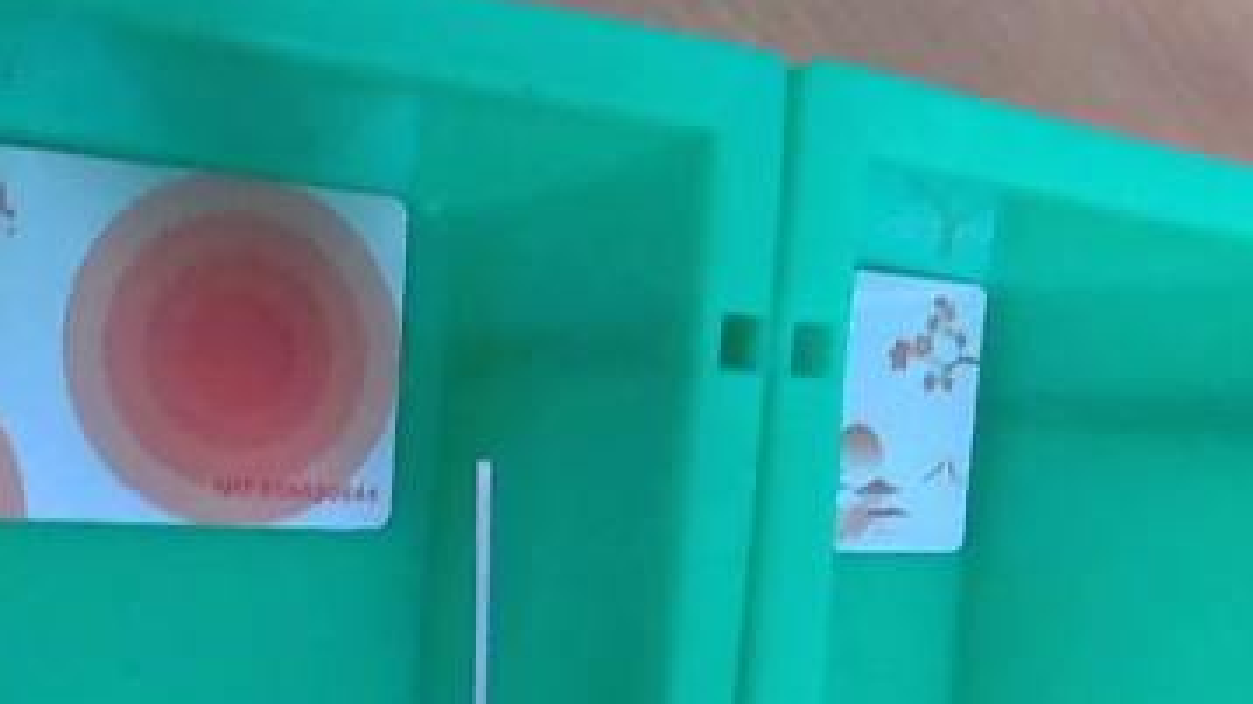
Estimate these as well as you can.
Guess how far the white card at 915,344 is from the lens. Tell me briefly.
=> Estimated at 0.266 m.
